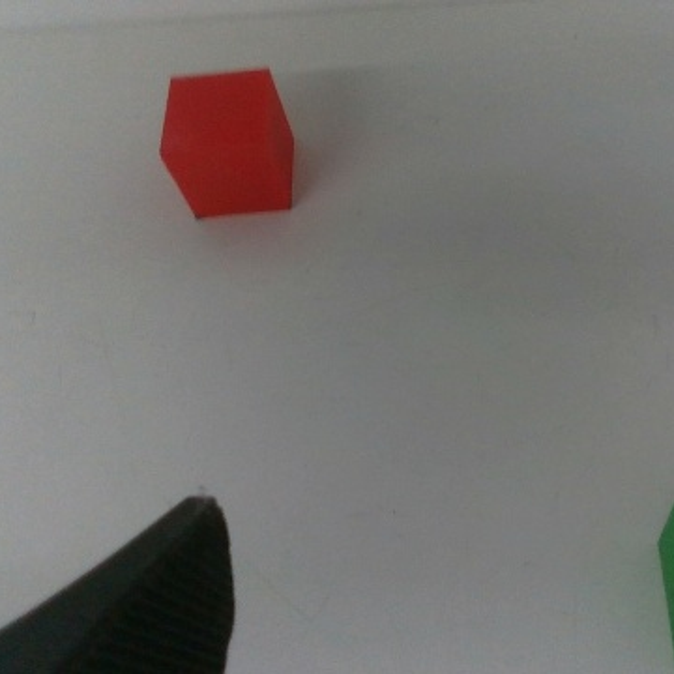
Q1. the red cube at pixel (227, 143) how wide
1) 0.8in
2) 1.9in
3) 2.8in
4) 1.3in
A1. 3

